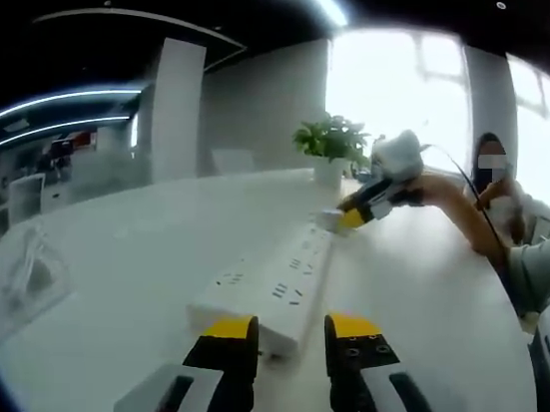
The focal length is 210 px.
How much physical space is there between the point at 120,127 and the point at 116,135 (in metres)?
0.182

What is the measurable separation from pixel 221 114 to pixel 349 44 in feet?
7.201

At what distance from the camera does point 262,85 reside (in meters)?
2.589

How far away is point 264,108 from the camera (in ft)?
8.666

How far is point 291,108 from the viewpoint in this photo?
7.911 ft

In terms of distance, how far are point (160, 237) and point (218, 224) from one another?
0.112 metres

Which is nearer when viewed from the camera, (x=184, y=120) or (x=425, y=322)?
(x=425, y=322)

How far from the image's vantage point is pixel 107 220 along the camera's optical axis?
0.366 meters

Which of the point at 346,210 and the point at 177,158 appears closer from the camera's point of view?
the point at 346,210

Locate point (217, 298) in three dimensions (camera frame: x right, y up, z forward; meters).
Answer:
(-0.042, -0.065, 0.135)

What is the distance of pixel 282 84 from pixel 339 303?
279.0 cm

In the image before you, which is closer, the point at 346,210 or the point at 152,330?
the point at 152,330

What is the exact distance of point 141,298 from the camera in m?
0.163

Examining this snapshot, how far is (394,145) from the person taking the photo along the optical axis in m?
0.277

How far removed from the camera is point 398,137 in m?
0.276

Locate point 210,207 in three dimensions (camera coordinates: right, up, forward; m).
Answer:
(-0.157, -0.004, 0.493)

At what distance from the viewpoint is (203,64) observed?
2358 mm
